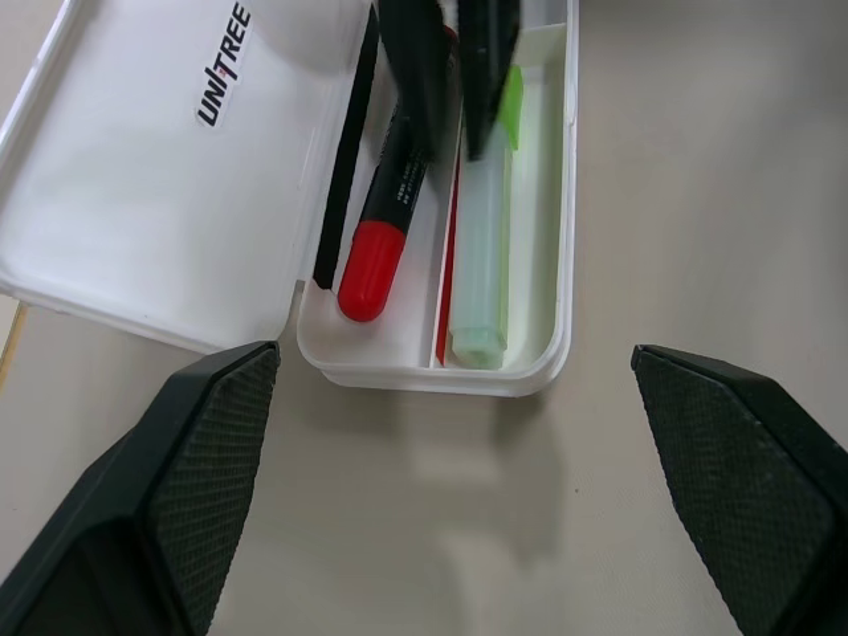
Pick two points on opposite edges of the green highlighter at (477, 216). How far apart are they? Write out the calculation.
Physical span ≈ 1.5 cm
Endpoints: (457, 215), (509, 218)
Span in pixels = √((509 − 457)² + (218 − 215)²) = 52 px
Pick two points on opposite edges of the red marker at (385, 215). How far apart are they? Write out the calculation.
Physical span ≈ 1.5 cm
Endpoints: (364, 208), (409, 223)
Span in pixels = √((409 − 364)² + (223 − 208)²) = 47 px
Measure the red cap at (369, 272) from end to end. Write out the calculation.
Physical span ≈ 3.1 cm
Endpoints: (356, 319), (384, 222)
Span in pixels = √((384 − 356)² + (319 − 222)²) = 101 px
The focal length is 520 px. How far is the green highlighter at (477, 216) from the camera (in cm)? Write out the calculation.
Depth = focal length × physical span ÷ span in pixels = 520 × 1.5 ÷ 52 = 15.0 cm
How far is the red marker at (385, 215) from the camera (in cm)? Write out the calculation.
Depth = focal length × physical span ÷ span in pixels = 520 × 1.5 ÷ 47 = 16.6 cm
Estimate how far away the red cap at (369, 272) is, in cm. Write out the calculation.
Depth = focal length × physical span ÷ span in pixels = 520 × 3.1 ÷ 101 = 16.0 cm
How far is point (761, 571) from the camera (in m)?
0.066
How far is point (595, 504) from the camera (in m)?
0.137
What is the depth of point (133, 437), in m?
0.064
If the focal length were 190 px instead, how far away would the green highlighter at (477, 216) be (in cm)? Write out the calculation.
Depth = focal length × physical span ÷ span in pixels = 190 × 1.5 ÷ 52 = 5.5 cm
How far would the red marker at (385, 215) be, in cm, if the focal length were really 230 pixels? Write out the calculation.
Depth = focal length × physical span ÷ span in pixels = 230 × 1.5 ÷ 47 = 7.3 cm
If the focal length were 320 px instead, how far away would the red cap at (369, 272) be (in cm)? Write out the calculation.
Depth = focal length × physical span ÷ span in pixels = 320 × 3.1 ÷ 101 = 9.8 cm
